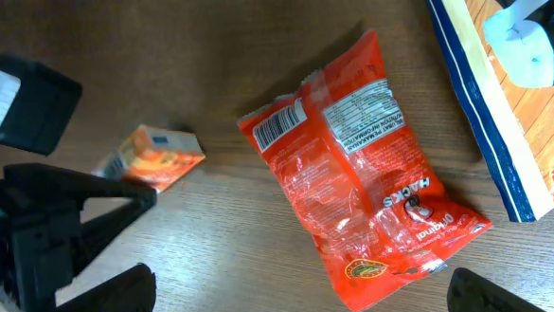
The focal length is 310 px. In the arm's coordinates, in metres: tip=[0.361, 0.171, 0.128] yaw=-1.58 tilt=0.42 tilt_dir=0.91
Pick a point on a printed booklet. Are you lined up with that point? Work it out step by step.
Printed booklet: pixel (530, 104)
Spot straight below the gripper: (356, 200)
Gap right in the image ≈ 0.082 m
Gap up in the image ≈ 0.056 m
Image right, in the arm's axes = (cos(yaw), sin(yaw)) = (cos(-1.58), sin(-1.58)) = (-0.009, -1.000)
Image up, in the arm's axes = (-sin(yaw), cos(yaw)) = (1.000, -0.009)
Move = gap right * image right + gap up * image up = 0.082 * (-0.009, -1.000) + 0.056 * (1.000, -0.009) = (0.055, -0.083) m
New position = tip + move = (0.361, 0.171) + (0.055, -0.083) = (0.416, 0.088) m
Length of the move = sqrt(0.055^2 + (-0.083)^2) = 0.100 m
Lined up (within 0.02 m)? 0.100 >= 0.02, so no
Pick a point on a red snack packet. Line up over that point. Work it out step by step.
Red snack packet: pixel (365, 171)
Spot straight below the gripper: (356, 200)
Gap right in the image ≈ 0.004 m
Gap up in the image ≈ 0.018 m
Image right, in the arm's axes = (cos(yaw), sin(yaw)) = (cos(-1.58), sin(-1.58)) = (-0.009, -1.000)
Image up, in the arm's axes = (-sin(yaw), cos(yaw)) = (1.000, -0.009)
Move = gap right * image right + gap up * image up = 0.004 * (-0.009, -1.000) + 0.018 * (1.000, -0.009) = (0.018, -0.004) m
New position = tip + move = (0.361, 0.171) + (0.018, -0.004) = (0.379, 0.167) m
Length of the move = sqrt(0.018^2 + (-0.004)^2) = 0.018 m
Lined up already (within 0.02 m)? 0.018 < 0.02, so yes
